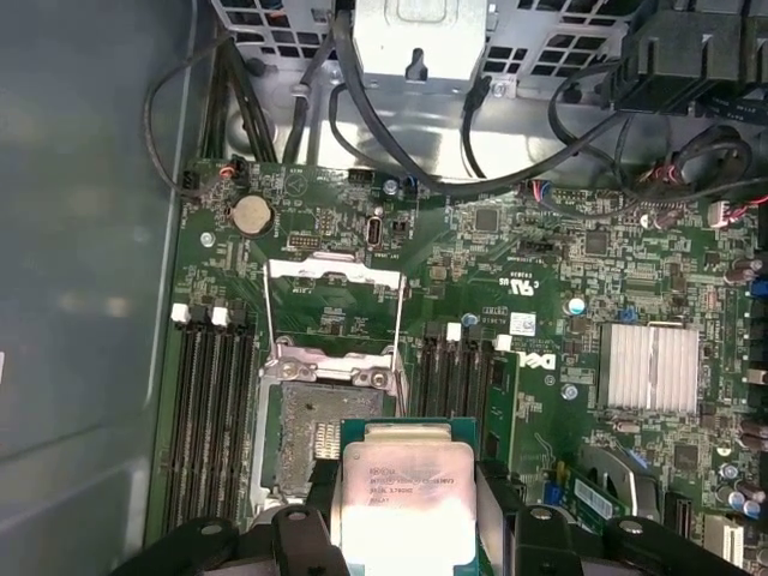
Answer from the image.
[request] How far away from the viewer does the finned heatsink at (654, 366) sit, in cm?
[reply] approx. 23.3 cm
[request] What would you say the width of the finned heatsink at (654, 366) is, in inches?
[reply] approx. 1.8 in
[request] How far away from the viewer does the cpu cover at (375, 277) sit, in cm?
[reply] approx. 24.9 cm
